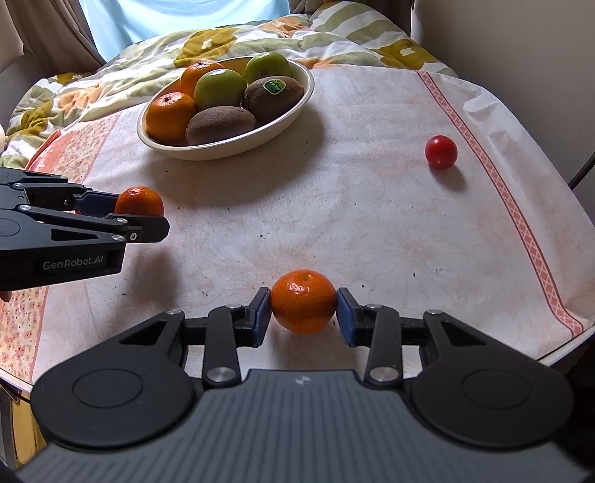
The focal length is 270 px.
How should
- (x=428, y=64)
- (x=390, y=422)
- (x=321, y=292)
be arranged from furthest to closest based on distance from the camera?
(x=428, y=64), (x=321, y=292), (x=390, y=422)

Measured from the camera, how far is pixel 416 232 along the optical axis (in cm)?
19.7

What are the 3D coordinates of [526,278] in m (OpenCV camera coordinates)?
(0.181, 0.040, 0.166)

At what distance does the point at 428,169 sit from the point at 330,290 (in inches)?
6.52

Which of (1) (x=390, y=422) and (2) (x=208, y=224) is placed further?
(2) (x=208, y=224)

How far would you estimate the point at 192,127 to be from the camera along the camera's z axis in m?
0.224

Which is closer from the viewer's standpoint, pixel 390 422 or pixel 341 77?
pixel 390 422

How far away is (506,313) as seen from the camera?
15.4 centimetres

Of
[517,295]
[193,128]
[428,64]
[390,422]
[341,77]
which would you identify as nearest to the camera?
[390,422]

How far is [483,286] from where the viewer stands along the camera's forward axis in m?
0.168

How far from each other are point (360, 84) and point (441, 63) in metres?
0.522

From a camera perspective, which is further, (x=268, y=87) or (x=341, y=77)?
(x=341, y=77)

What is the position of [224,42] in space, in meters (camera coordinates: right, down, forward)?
(-0.261, -0.637, 0.772)

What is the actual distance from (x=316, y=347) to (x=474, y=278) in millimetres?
124

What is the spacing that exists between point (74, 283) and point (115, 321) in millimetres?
72

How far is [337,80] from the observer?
32.8cm

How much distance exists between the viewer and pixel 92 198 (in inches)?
6.12

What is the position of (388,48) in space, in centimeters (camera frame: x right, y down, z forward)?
(29.6, -61.2, 76.5)

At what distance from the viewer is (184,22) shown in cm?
110.1

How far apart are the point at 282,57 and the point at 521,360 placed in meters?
0.330

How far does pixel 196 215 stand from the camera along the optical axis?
0.219m

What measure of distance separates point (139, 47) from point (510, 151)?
4.696ft

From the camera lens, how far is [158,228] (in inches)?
6.75
